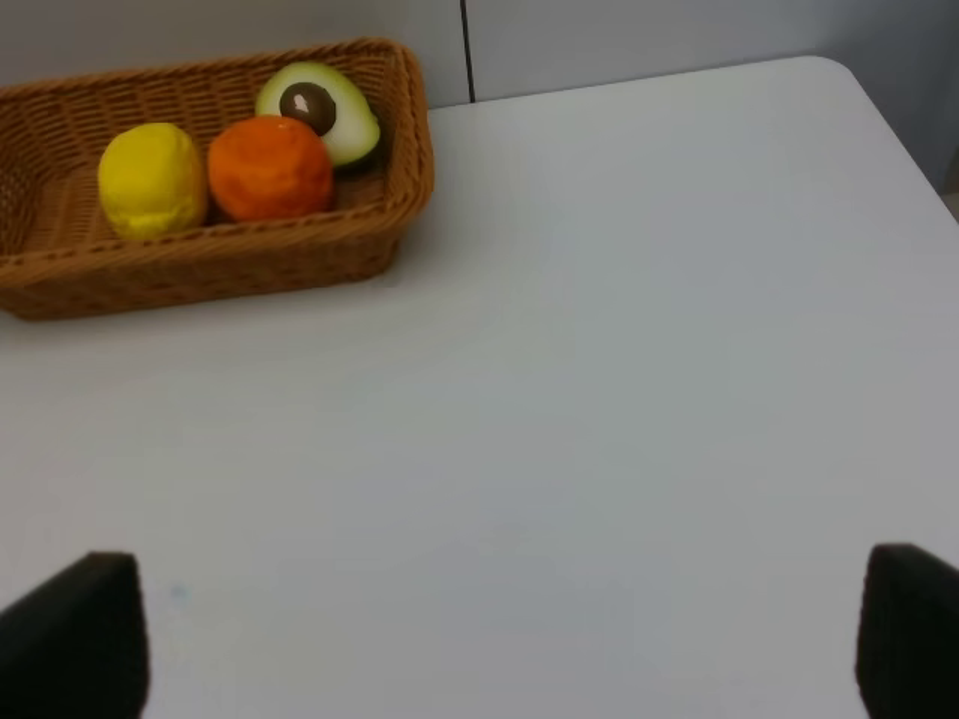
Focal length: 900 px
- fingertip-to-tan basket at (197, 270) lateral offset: left: 16.1 centimetres
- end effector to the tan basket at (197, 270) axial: 39.6 centimetres
